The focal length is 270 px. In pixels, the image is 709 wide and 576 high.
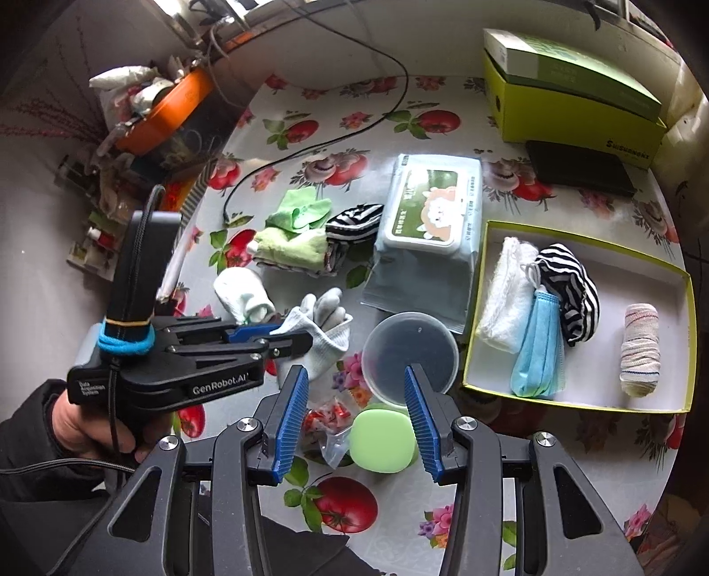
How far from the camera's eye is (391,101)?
1.264 ft

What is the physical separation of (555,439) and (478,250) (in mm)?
174

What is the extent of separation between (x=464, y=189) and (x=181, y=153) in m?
0.639

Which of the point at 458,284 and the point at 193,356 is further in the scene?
the point at 458,284

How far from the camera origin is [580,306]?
0.545ft

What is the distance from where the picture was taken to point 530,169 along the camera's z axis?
0.262 meters

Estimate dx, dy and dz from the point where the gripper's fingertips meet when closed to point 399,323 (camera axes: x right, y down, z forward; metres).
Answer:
(0.033, -0.020, 0.070)

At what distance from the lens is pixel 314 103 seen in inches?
17.67

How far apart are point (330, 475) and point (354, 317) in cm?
16.6

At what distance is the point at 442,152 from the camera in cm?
31.1

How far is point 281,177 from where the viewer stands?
396 millimetres

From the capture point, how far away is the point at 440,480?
6.5 cm

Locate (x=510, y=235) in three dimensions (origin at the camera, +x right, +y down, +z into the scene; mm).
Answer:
(149, -62, 223)

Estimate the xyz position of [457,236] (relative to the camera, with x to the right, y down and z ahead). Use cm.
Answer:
(8.0, -5.0, 19.7)

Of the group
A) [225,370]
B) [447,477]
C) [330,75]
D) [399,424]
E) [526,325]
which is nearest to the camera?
[447,477]

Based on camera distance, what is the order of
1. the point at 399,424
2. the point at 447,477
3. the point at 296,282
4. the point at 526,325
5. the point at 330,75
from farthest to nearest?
the point at 330,75 → the point at 296,282 → the point at 526,325 → the point at 399,424 → the point at 447,477

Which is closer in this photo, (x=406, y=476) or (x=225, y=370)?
(x=225, y=370)

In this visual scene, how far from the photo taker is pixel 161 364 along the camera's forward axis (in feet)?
0.378

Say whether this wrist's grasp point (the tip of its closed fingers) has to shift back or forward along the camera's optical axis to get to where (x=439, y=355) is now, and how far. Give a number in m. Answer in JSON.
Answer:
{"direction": "forward", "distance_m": 0.054}

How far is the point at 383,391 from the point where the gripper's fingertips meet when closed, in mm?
68

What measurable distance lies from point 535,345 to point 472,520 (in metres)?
0.176

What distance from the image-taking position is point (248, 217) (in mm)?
389

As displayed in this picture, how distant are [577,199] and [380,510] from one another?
40.5 cm

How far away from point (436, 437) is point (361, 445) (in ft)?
0.404

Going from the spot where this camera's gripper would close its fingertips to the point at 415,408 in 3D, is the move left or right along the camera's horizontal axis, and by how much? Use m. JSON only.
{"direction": "right", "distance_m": 0.023}

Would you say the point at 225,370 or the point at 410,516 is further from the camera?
the point at 410,516

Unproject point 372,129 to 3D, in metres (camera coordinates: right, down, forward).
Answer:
(0.029, -0.271, 0.369)
